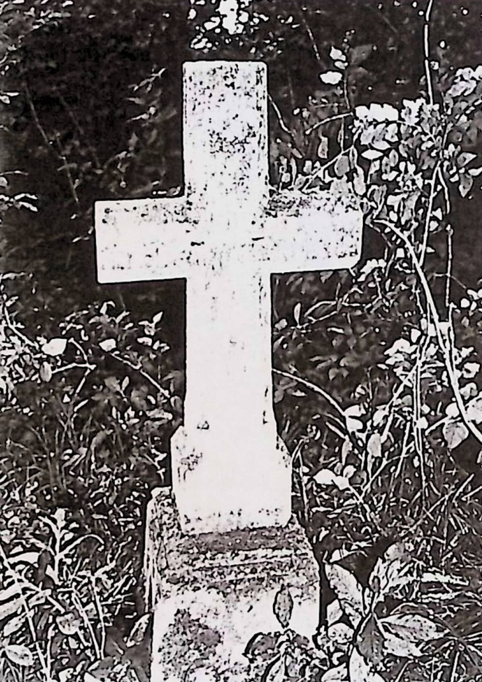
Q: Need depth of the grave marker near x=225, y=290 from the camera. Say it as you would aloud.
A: eight feet
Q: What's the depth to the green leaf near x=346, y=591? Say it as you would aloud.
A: eight feet
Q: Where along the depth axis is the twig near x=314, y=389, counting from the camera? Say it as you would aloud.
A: eight feet
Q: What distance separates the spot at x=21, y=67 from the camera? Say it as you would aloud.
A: seven feet
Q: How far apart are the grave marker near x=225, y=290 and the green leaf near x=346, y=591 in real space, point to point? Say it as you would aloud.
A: two feet
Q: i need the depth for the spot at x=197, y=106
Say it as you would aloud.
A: seven feet
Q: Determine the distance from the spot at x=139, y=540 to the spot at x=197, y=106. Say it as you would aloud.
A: two feet
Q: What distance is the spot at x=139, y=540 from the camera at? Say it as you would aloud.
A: eight feet
